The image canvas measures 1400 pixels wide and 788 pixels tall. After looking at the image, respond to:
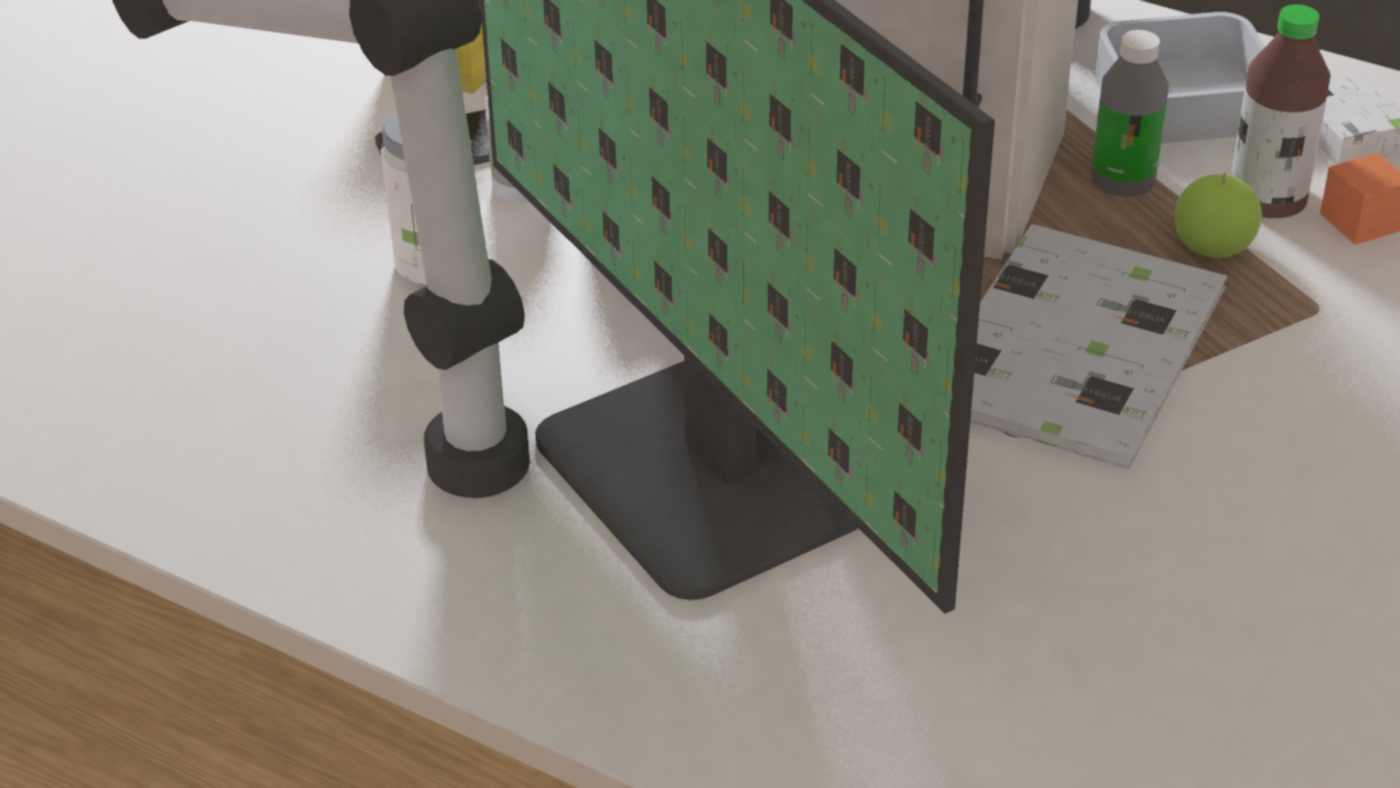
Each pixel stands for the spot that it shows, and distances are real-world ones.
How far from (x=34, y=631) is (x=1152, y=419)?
4.336ft

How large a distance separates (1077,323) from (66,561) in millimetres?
1284

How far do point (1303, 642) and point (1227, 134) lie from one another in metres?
0.603

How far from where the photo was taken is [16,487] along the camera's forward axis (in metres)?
1.712

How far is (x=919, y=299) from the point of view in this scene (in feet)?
4.407

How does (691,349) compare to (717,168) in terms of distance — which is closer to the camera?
(717,168)

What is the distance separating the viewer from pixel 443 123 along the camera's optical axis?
5.003 ft

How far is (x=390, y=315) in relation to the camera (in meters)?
1.862

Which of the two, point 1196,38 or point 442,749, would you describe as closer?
point 1196,38

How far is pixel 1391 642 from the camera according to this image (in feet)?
5.177

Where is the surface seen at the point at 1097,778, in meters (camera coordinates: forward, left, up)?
(1.490, -0.250, -0.242)

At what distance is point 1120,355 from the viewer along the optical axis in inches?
70.59

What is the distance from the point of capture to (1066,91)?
2009mm

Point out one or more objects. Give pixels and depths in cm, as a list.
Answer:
- bottle (1130, 119): 192.4 cm

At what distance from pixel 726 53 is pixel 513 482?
15.90 inches

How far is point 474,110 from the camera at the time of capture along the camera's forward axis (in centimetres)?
208.6

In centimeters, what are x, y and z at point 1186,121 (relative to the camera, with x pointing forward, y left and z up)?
(202.3, -41.5, 23.2)

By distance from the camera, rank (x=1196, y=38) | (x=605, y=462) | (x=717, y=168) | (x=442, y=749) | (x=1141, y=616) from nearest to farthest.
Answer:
(x=717, y=168)
(x=1141, y=616)
(x=605, y=462)
(x=1196, y=38)
(x=442, y=749)
